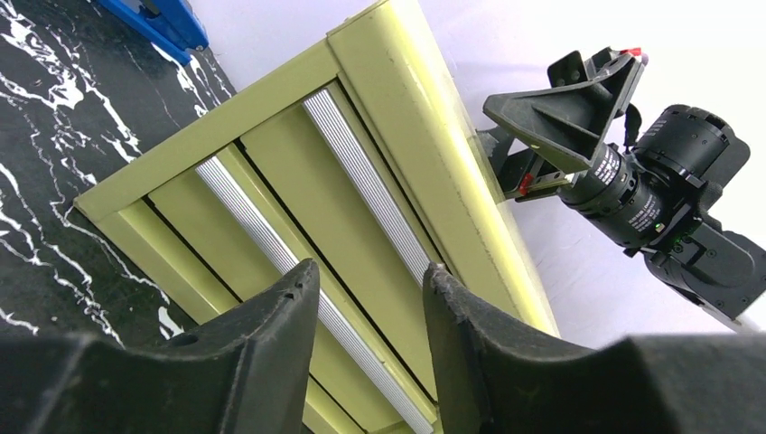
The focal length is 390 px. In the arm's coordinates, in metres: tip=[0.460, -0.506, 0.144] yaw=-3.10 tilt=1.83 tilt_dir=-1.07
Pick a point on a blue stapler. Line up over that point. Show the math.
Blue stapler: at (163, 20)
Where the gripper would land: (128, 392)
Offset right in the picture ≈ -0.185 m, after correcting for the viewing angle (in raw pixels, the point is right of the landing spot)
Offset up in the picture ≈ 0.224 m
Picture right, in the arm's axes = (cos(yaw), sin(yaw)) = (cos(-3.10), sin(-3.10)) = (-0.999, -0.042)
Picture up, in the arm's axes = (-sin(yaw), cos(yaw)) = (0.042, -0.999)
Move = offset right * picture right + offset up * picture up = -0.185 * (-0.999, -0.042) + 0.224 * (0.042, -0.999) = (0.194, -0.216) m
New position = tip + move = (0.460, -0.506) + (0.194, -0.216) = (0.654, -0.722) m
Length of the move = sqrt(0.194^2 + (-0.216)^2) = 0.290 m
Already lined up (within 0.02 m)? 0.290 >= 0.02, so no
